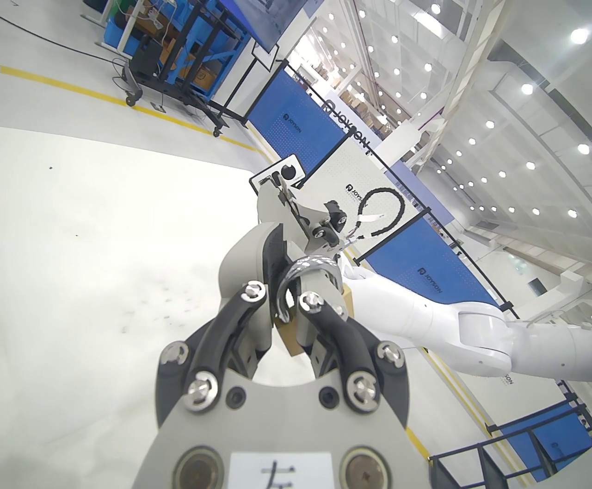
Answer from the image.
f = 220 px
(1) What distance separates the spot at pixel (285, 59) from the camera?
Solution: It's 116.6in away.
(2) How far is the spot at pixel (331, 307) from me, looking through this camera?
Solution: Maybe 3.3in.
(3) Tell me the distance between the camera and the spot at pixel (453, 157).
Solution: It's roughly 236.1in from the lens.
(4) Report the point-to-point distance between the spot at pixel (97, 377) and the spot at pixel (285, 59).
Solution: 151.8in
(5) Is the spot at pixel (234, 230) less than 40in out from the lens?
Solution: yes
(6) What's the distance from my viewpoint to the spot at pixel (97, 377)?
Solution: The camera is 8.0in from the spot at pixel (97, 377).
